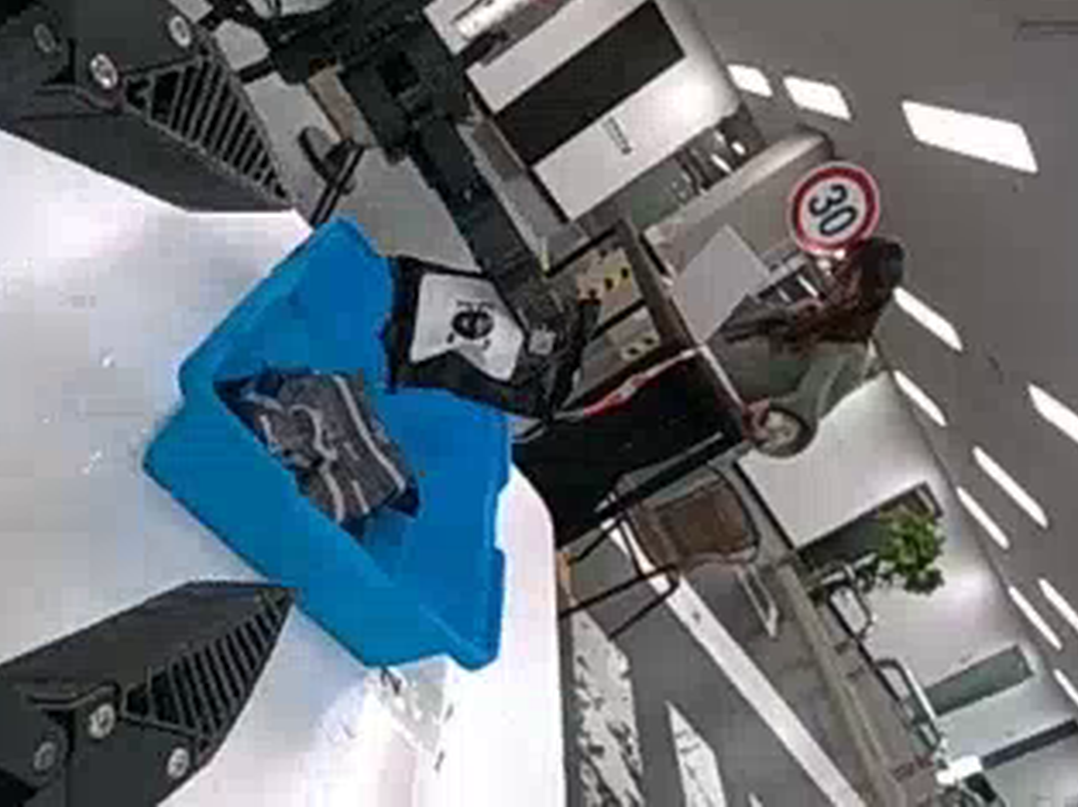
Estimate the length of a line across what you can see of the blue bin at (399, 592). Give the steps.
Real size ≈ 24.0 cm
Edges: (224, 321), (500, 598)
Size in pixels = √((500 − 224)² + (598 − 321)²) = 391 px
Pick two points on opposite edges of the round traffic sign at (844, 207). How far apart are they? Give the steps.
Real size ≈ 40.5 cm
Edges: (791, 207), (877, 207)
Size in pixels = 877 − 791 = 86 px
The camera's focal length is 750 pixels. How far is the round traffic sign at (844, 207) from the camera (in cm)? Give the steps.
Distance from the camera = focal length × real size / size in pixels = 750 × 40.5 / 86 = 353.2 cm
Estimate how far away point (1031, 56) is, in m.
3.200
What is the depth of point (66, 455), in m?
0.352
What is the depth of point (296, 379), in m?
0.523
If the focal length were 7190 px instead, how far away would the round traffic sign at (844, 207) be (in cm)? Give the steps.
Distance from the camera = focal length × real size / size in pixels = 7190 × 40.5 / 86 = 3386.0 cm
